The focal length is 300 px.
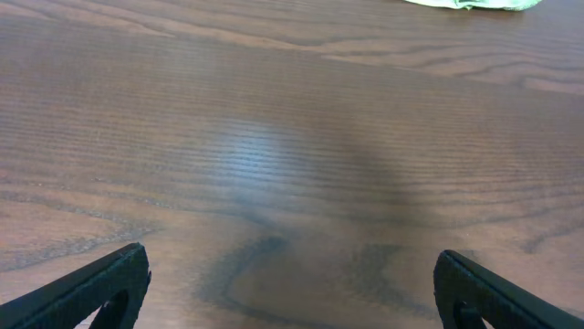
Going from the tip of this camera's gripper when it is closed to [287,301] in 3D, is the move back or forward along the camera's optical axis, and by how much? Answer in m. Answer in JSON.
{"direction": "forward", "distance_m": 0.078}

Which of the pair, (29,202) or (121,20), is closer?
(29,202)

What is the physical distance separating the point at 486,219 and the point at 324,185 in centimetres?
12.6

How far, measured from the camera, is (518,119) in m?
0.281

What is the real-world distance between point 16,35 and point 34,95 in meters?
0.072

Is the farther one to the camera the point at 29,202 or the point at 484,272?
the point at 29,202

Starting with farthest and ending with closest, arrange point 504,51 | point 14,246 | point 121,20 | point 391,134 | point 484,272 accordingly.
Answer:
point 504,51, point 121,20, point 391,134, point 14,246, point 484,272

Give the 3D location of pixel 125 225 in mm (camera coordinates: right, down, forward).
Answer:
(-100, 38, 181)

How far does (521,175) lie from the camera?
9.69 inches

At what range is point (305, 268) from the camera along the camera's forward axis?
18.3cm

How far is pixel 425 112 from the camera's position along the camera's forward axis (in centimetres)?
26.7

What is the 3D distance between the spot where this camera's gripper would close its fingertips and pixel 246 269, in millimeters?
92

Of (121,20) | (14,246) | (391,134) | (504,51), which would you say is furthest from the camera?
(504,51)

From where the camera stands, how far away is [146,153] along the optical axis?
20.6 cm

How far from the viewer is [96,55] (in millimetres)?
245

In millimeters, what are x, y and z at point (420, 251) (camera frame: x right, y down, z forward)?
(89, 60, 199)

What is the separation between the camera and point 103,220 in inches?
7.08

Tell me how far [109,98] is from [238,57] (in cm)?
11.1

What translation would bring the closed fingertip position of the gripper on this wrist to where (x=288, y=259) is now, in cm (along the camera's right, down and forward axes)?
(0.0, 2.5, 9.0)

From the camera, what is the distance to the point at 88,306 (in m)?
0.069

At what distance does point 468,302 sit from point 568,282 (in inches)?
7.79

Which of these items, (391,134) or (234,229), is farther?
(391,134)

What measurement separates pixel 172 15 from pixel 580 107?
1.392ft

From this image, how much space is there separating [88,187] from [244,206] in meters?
0.100

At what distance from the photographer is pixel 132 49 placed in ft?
0.834

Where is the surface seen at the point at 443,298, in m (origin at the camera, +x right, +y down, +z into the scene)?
(0.048, 0.042, 0.090)

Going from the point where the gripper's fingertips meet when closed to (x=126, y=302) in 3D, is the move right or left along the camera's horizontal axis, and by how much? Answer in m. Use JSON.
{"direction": "left", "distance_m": 0.046}
